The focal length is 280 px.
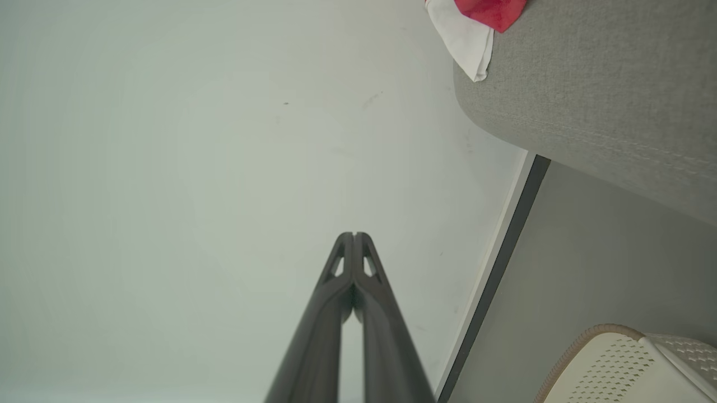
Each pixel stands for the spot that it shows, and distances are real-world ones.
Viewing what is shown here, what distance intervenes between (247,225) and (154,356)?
0.574 meters

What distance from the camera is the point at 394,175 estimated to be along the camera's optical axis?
0.610 m

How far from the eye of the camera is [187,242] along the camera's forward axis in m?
0.661

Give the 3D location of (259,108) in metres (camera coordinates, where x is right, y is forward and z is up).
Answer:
(-0.193, 0.538, 0.228)

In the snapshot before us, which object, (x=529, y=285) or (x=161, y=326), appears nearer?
(x=529, y=285)

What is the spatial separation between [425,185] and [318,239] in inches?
11.28

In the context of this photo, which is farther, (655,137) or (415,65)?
(415,65)

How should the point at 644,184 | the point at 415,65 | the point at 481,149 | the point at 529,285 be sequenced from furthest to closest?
1. the point at 529,285
2. the point at 481,149
3. the point at 415,65
4. the point at 644,184

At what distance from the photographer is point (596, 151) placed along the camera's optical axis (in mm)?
192

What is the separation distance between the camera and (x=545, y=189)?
642 millimetres

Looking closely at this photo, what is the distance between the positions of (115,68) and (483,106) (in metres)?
0.643

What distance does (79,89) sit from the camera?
0.498 metres

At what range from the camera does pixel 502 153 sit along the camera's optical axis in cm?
59.9

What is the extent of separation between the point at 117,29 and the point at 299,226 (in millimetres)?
497

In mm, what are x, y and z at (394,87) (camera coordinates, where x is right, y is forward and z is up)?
(74, 532, 266)

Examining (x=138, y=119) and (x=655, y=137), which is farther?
(x=138, y=119)

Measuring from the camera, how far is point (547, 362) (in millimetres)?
601

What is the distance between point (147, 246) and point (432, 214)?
0.697 meters

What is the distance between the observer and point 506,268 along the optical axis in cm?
77.0

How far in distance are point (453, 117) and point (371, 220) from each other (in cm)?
28.5

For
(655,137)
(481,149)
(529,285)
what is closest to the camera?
(655,137)

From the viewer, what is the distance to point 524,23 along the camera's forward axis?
0.219 meters

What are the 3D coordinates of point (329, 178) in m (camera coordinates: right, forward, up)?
(-0.060, 0.607, 0.100)
